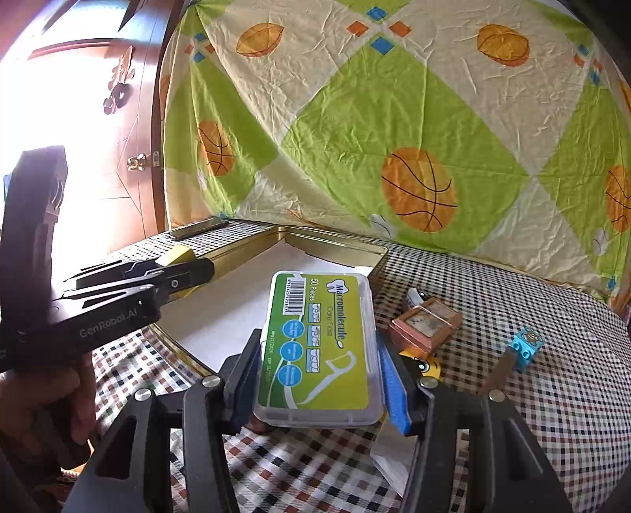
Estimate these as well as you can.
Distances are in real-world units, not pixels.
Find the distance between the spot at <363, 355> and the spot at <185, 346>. ~17.8 centimetres
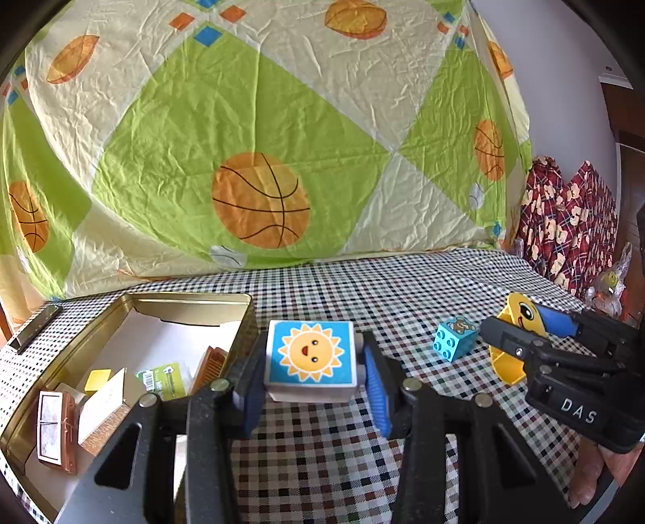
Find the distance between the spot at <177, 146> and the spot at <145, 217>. ~12.6 centimetres
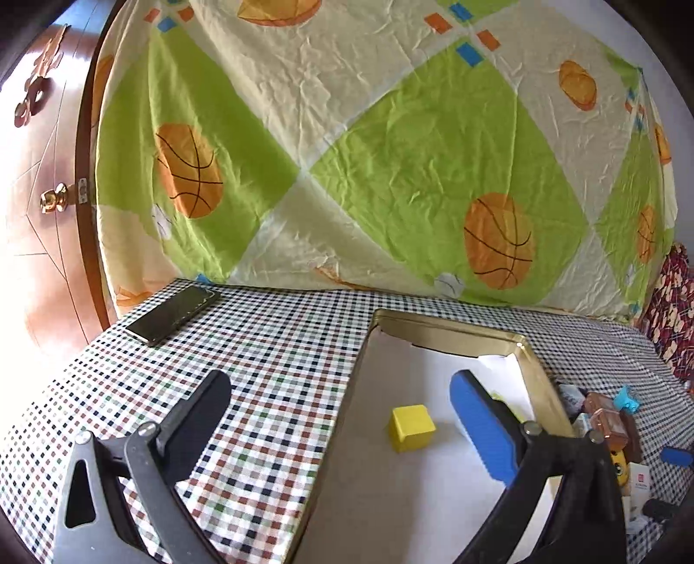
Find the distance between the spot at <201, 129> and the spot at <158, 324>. ~29.6 centimetres
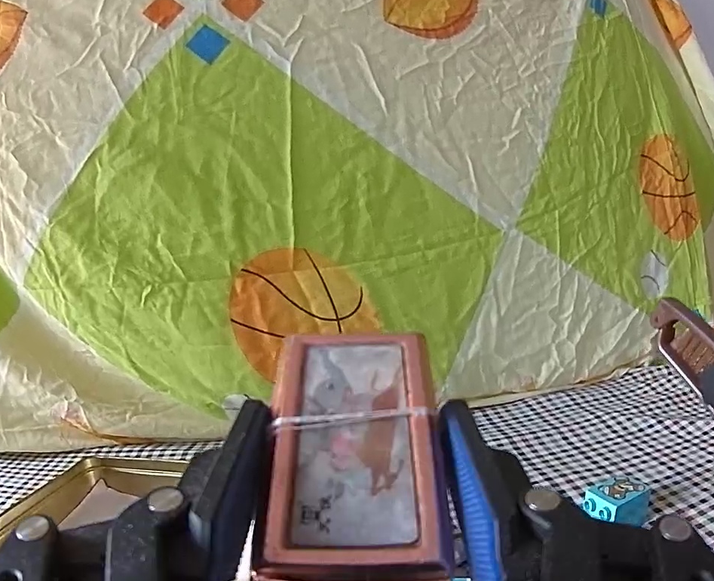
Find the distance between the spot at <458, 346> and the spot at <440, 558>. ~42.7 centimetres
